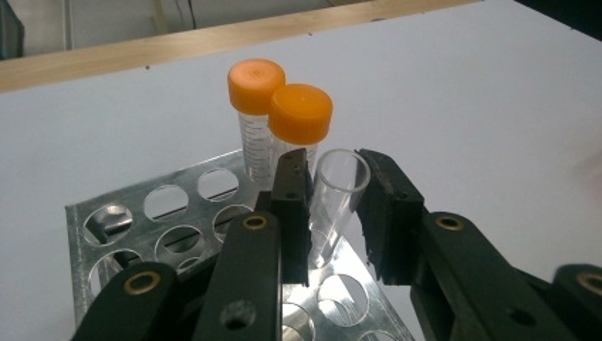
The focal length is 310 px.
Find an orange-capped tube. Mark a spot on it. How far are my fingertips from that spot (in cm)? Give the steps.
Where the fingertips would meet: pixel (328, 175), depth ≈ 11.2 cm
Orange-capped tube: pixel (256, 76), depth ≈ 11.0 cm
Forward = object depth - fingertip depth = 11.0 - 11.2 = -0.2 cm
Right of the fingertips ≈ -2.6 cm
Down from the fingertips ≈ -3.6 cm
Distance = sqrt(forward^2 + right^2 + down^2) = sqrt((-0.2)^2 + (-2.6)^2 + (-3.6)^2) = 4.4 cm
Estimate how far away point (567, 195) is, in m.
0.25
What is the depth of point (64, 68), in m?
0.35
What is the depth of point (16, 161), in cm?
23.3
